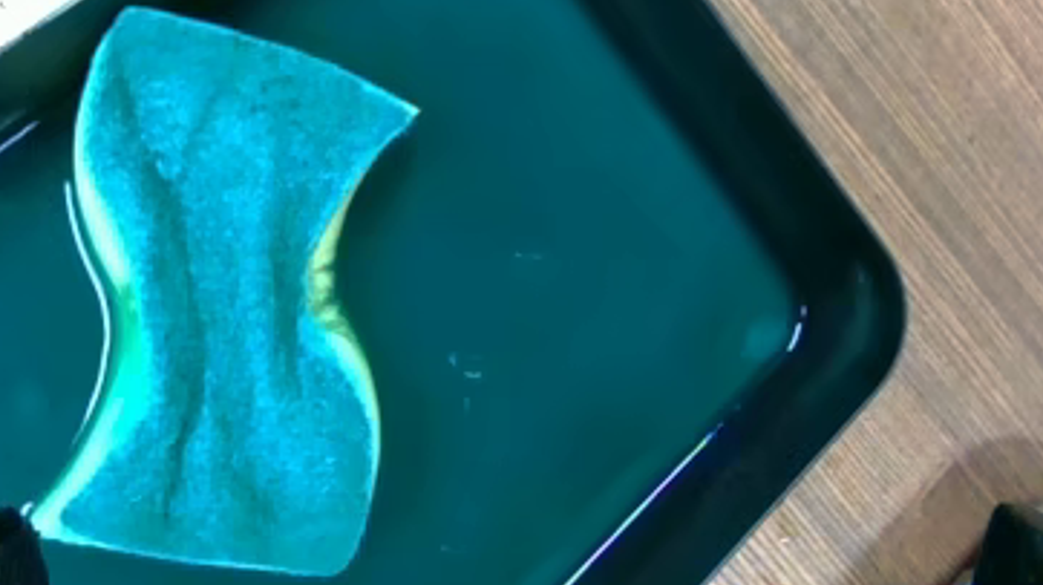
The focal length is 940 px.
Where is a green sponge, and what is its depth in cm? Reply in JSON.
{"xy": [231, 134], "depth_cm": 19.6}
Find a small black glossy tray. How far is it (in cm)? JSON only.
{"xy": [620, 286], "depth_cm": 25.8}
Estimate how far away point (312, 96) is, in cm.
20.1
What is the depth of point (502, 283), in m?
0.248
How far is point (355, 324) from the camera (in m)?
0.236
